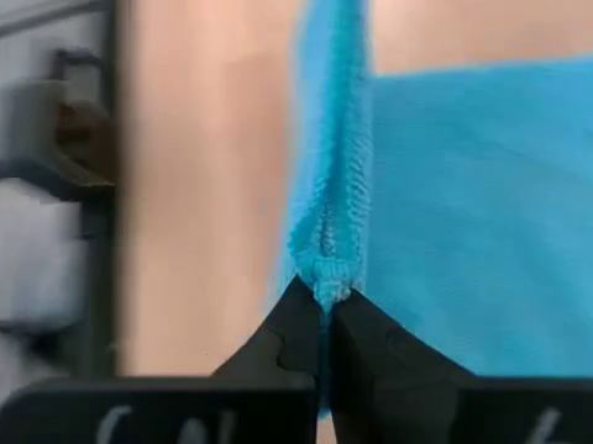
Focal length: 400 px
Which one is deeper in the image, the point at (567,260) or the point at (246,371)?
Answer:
point at (567,260)
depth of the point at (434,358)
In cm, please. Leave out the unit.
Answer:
6.1
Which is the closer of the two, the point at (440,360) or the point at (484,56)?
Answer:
point at (440,360)
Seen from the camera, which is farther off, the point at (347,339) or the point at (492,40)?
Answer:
point at (492,40)
